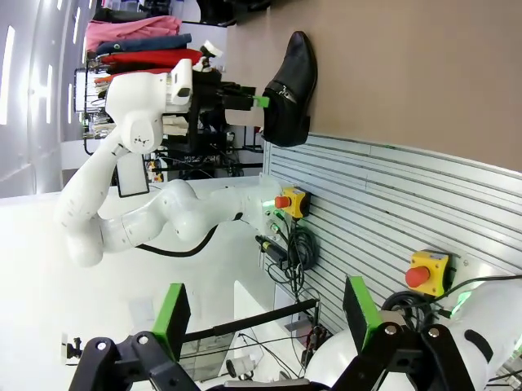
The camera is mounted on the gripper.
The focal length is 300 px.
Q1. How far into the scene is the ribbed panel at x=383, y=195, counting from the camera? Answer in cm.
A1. It's roughly 66cm from the lens.

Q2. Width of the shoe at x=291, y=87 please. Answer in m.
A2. 0.10m, roughly.

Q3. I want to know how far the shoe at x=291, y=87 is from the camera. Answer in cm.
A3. Around 61cm.

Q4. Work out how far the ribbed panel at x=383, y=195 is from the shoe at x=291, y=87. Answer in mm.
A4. About 327mm apart.

